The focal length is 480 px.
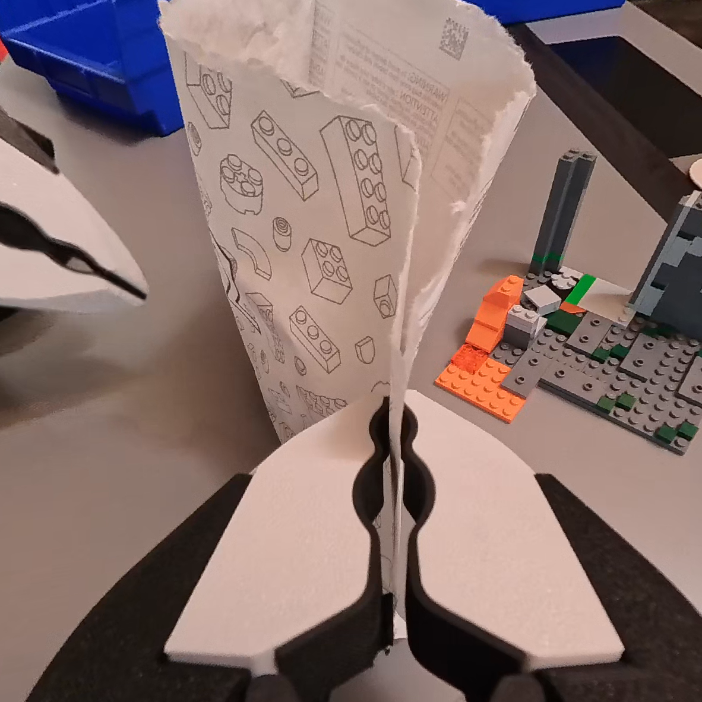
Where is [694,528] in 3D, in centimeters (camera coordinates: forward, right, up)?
(19.5, 15.9, -8.2)

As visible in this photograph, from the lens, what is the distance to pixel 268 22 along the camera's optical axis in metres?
0.16

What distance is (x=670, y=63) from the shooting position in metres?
0.53

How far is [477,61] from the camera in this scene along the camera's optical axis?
0.13 m

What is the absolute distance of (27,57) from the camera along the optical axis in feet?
1.75

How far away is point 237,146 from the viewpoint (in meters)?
0.14

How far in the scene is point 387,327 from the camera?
0.416 feet

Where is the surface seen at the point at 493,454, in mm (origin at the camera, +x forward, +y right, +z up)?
(96, 31, -23)

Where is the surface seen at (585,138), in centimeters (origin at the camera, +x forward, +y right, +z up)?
(44.0, 21.0, 18.0)

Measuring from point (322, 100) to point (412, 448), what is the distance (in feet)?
0.25

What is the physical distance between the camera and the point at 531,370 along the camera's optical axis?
260mm

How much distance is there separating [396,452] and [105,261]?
17.8 centimetres

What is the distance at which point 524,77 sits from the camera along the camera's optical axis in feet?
0.41

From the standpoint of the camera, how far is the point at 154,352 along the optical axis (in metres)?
0.31
